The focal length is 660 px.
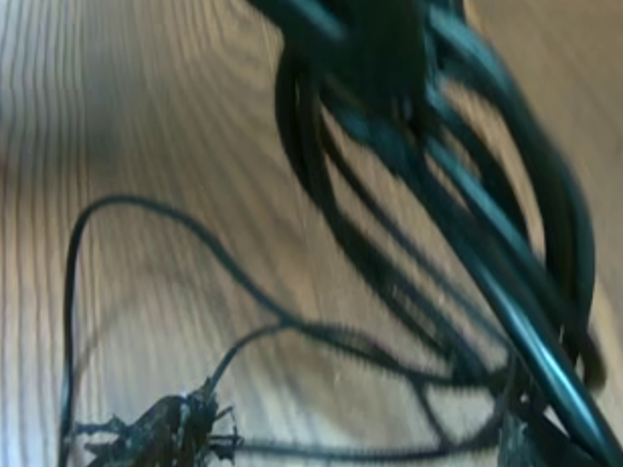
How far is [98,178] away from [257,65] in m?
0.131

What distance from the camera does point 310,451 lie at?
0.347 metres

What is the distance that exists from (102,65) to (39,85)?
4.4 centimetres

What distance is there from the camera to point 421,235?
39.3 cm

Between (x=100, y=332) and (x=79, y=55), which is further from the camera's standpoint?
(x=79, y=55)

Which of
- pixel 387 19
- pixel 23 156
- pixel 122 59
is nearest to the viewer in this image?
pixel 387 19

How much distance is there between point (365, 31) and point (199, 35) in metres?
0.394

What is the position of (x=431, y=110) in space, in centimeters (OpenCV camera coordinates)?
(2.0, -2.1, 10.8)

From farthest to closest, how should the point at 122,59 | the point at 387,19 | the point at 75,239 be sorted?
the point at 122,59 > the point at 75,239 > the point at 387,19

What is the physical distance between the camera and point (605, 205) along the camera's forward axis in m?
0.393

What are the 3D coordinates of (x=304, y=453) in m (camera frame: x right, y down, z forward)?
(-0.003, 0.113, 0.347)

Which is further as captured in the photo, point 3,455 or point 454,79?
point 3,455

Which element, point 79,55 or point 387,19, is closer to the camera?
point 387,19

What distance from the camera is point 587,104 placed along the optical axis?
0.426 meters

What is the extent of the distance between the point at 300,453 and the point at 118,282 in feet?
0.474

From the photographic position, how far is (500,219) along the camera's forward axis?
111mm

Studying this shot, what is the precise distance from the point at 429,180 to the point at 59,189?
14.05 inches

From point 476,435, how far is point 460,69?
0.281 m

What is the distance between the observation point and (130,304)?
1.271ft

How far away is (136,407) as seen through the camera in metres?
0.363

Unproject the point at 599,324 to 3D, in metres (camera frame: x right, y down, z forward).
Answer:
(0.163, 0.051, 0.363)

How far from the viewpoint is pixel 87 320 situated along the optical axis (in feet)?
1.263

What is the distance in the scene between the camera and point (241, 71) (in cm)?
45.4
